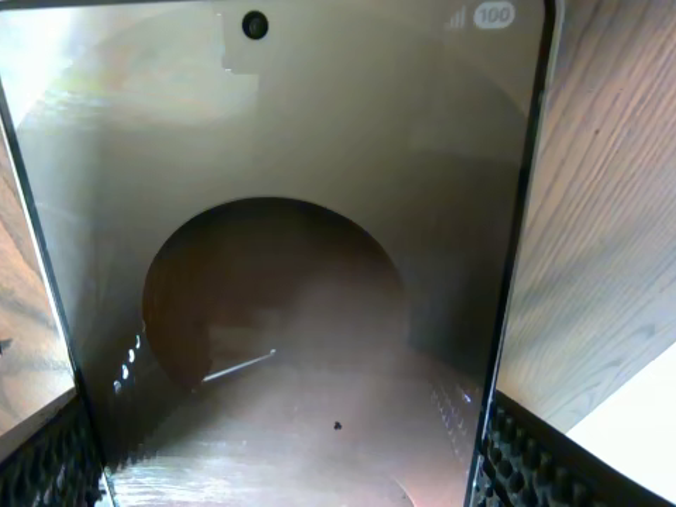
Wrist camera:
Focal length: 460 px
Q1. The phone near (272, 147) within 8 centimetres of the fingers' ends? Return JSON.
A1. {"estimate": true}

